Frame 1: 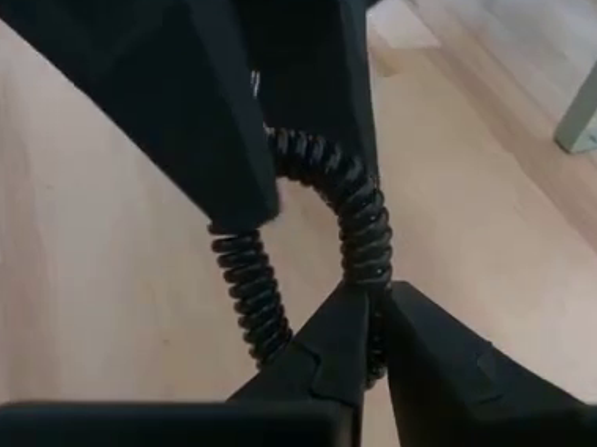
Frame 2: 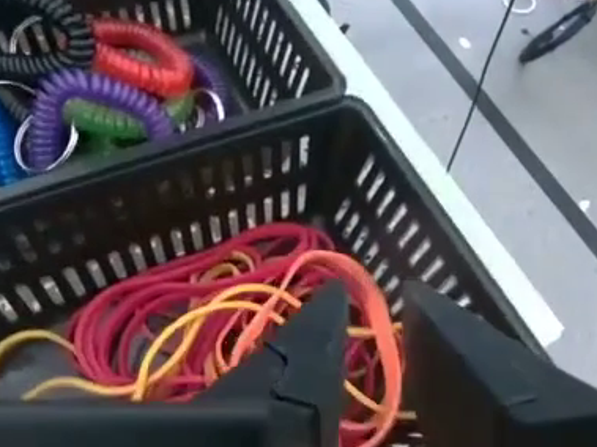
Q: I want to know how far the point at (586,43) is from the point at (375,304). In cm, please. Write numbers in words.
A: Two hundred eighteen centimetres
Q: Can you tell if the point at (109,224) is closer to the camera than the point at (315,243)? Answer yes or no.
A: Yes
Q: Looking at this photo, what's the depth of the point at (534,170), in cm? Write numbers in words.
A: One hundred fifty-four centimetres
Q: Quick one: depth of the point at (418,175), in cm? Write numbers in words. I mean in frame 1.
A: Twenty-six centimetres
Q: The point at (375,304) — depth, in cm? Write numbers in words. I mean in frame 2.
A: Seventeen centimetres
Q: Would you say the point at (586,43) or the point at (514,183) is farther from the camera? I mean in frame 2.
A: The point at (586,43)
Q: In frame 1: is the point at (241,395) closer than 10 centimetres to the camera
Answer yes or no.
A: Yes
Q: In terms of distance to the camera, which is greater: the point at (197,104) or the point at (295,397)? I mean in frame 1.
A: The point at (197,104)
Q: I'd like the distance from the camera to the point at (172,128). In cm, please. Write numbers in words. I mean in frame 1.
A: Eight centimetres
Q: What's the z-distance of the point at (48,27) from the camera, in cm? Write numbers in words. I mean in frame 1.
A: Nine centimetres
